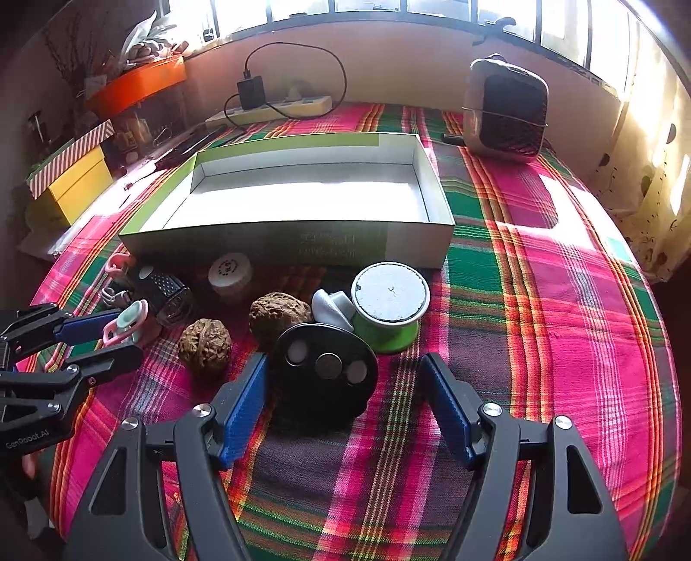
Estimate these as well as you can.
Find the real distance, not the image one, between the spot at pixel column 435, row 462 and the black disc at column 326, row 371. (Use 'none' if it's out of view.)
6.4cm
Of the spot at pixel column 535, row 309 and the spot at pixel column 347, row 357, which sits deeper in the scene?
the spot at pixel column 535, row 309
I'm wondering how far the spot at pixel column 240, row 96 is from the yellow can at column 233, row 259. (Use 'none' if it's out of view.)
none
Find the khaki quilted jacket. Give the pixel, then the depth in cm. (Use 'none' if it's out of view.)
none
